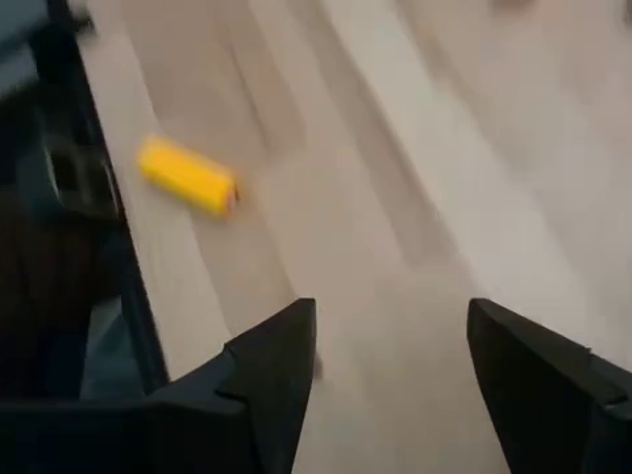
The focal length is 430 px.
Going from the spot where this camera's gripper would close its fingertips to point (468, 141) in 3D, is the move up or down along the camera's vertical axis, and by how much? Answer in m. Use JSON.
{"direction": "up", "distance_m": 0.072}

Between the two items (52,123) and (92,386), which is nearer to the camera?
(92,386)

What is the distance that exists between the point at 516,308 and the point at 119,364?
0.236 metres

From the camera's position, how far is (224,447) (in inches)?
1.99

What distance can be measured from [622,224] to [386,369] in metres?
0.137

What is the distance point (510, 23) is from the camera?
23.5 cm

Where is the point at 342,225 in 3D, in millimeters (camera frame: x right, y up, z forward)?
(16, 6, 244)

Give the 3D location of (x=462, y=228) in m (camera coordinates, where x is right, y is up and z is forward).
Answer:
(0.078, 0.005, 0.220)

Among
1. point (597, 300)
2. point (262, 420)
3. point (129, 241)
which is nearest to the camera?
point (262, 420)

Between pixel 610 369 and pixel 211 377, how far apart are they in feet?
0.207

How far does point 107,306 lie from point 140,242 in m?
0.046

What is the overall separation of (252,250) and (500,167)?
149mm

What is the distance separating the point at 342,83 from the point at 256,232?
0.106 metres

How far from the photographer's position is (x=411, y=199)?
23.3 cm

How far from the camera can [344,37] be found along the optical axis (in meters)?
0.271

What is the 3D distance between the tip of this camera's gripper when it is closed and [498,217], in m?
0.134

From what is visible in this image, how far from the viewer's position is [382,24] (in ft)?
0.866

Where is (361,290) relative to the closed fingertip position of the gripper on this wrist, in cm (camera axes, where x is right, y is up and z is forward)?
(0.5, -1.0, 12.4)

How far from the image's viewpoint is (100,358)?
28.2 cm

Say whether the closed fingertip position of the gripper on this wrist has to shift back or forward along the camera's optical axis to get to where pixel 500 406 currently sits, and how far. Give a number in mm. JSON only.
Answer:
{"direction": "back", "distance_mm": 24}

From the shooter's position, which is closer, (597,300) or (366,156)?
(597,300)

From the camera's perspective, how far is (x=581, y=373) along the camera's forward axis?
0.205 feet

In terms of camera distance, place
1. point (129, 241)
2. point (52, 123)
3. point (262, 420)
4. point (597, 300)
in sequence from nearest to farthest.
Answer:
point (262, 420)
point (597, 300)
point (129, 241)
point (52, 123)

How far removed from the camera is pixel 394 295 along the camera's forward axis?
0.737 feet

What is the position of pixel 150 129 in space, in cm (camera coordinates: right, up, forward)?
(-11.4, 7.5, 30.9)

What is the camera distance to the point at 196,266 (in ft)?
0.888

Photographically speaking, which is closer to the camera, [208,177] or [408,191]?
[408,191]
